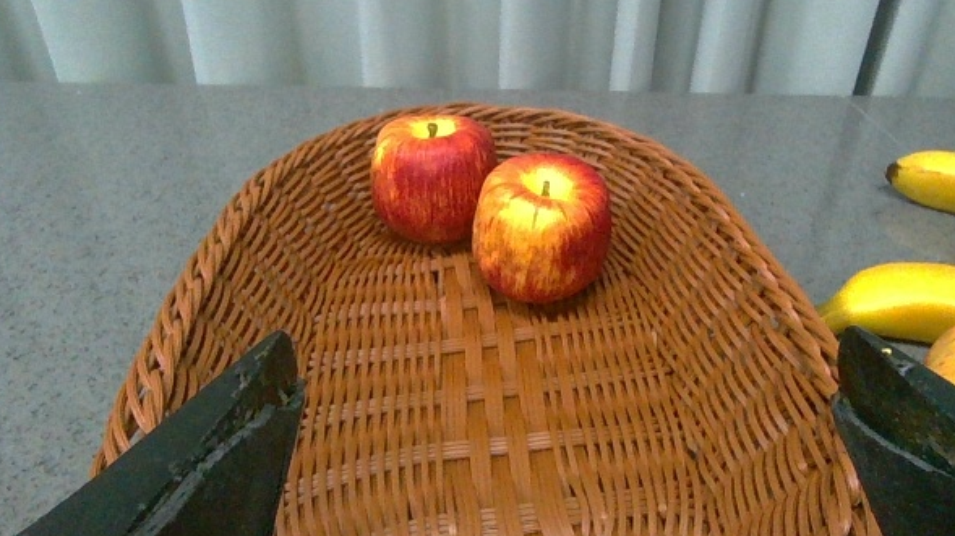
The woven basket at (x=633, y=428) lies roughly eighteen centimetres from the fingertips.
Distance from the claw tips to the yellow banana at (x=910, y=302) is estimated at twenty-nine centimetres.
